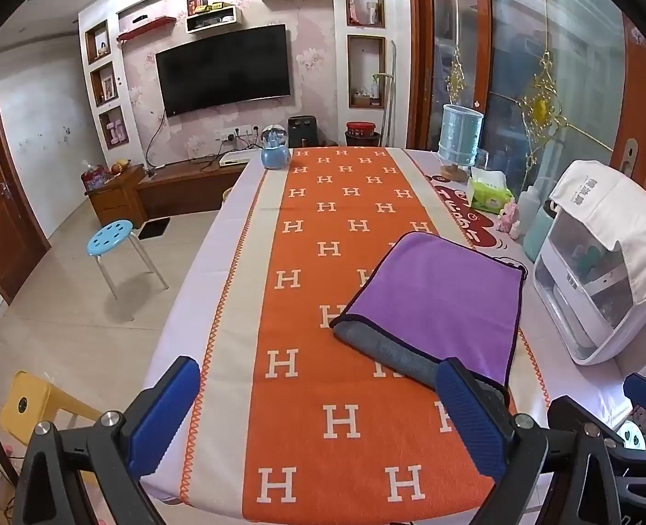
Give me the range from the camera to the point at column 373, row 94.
196.4 cm.
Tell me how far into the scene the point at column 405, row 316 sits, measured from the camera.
43.4 cm.
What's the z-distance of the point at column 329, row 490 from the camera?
24.4 cm.
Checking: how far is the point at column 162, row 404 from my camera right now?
7.4 cm.
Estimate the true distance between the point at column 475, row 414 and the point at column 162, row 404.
10.4 cm.
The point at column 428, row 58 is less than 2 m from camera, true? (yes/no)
Yes.
